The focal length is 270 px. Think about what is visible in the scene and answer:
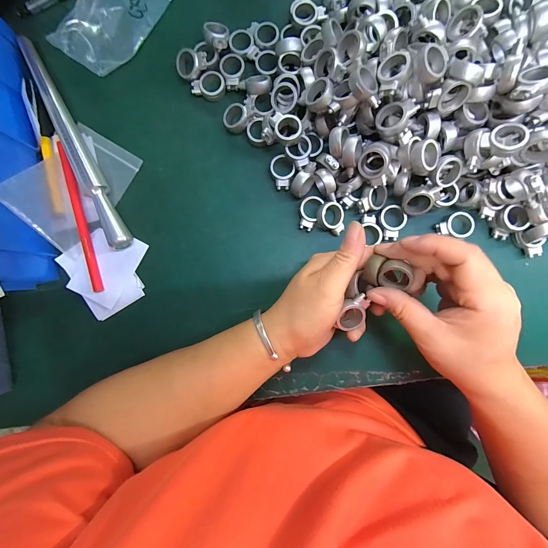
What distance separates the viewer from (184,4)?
287 mm

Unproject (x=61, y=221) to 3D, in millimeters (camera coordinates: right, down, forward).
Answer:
(-212, -53, 269)

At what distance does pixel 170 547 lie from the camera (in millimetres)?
120

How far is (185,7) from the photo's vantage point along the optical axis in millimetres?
288

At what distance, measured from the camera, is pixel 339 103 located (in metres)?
0.24

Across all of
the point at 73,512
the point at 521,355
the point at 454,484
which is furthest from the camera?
the point at 521,355

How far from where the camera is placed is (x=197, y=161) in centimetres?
27.7

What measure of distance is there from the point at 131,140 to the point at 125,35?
106mm

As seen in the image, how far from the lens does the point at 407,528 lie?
0.531 feet

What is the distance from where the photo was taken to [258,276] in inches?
10.90

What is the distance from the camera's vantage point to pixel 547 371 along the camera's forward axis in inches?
20.57

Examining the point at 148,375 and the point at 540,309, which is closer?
the point at 148,375

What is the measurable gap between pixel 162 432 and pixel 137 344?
103 mm

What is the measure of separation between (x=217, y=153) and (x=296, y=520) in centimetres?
29.7

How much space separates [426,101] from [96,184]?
0.31 m

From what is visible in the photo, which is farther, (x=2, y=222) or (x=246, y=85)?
(x=246, y=85)

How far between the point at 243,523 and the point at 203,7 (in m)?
0.45

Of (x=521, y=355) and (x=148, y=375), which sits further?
(x=521, y=355)

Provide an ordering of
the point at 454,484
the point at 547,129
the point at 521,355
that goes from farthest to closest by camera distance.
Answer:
the point at 521,355
the point at 547,129
the point at 454,484

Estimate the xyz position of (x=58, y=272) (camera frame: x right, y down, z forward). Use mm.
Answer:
(-220, -1, 276)

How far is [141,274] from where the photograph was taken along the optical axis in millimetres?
278

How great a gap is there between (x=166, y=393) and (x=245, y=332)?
0.247 ft

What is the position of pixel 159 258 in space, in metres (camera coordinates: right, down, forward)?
(-0.118, -0.016, 0.278)
